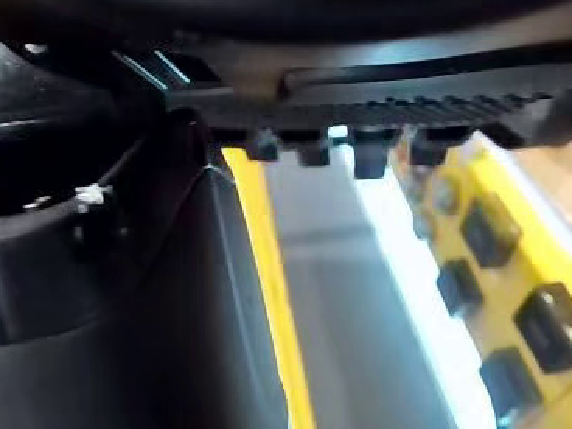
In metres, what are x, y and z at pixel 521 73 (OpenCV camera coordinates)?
(0.035, -0.021, 0.068)

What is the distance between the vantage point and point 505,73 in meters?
0.07

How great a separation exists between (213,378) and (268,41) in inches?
2.01

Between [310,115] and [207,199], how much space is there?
0.03m

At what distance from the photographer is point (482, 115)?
81 millimetres

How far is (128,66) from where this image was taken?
0.07 m

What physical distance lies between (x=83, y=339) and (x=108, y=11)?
0.04 metres

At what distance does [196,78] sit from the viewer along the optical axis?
7.0cm

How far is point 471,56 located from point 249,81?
0.03m

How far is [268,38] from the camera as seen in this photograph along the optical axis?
0.06 meters

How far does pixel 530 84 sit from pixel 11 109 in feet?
0.25

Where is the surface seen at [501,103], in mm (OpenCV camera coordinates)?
(36, -19, 77)

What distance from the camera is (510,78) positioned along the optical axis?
7.0 centimetres

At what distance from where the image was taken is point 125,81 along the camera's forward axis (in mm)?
67

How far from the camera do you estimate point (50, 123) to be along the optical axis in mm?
68

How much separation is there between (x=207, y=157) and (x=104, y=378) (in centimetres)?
3.8

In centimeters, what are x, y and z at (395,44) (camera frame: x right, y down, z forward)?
(1.4, -2.2, 6.0)

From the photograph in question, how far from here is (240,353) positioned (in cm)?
8.2
